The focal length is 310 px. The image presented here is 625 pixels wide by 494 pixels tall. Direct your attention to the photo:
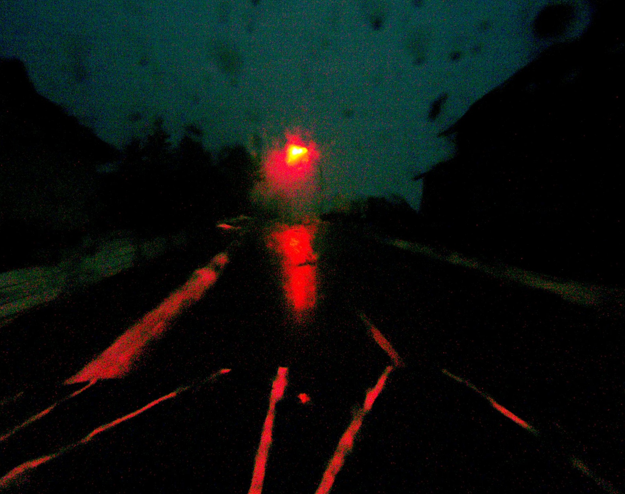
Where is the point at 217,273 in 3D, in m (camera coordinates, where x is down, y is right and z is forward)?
(0.67, -2.36, 7.76)

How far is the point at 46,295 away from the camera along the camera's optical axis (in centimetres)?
507

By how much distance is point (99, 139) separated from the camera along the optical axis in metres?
17.6

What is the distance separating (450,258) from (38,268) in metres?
11.0

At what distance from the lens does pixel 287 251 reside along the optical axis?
11412mm

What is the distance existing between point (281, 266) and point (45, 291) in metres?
5.31

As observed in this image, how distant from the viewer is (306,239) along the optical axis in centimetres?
1515

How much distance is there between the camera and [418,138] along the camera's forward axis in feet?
5.27

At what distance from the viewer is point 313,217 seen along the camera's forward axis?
122 feet

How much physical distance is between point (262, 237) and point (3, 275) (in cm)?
1139

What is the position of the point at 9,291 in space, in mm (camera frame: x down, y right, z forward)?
(831, -5486, 5357)

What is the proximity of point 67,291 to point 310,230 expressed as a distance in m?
16.6

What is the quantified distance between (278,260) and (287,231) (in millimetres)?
10592

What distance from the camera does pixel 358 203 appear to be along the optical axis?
123 feet

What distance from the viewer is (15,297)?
4.97 metres

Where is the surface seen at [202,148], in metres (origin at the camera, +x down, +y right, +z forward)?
(-14.87, -16.63, 45.20)

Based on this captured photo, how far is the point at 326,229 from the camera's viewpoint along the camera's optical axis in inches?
849
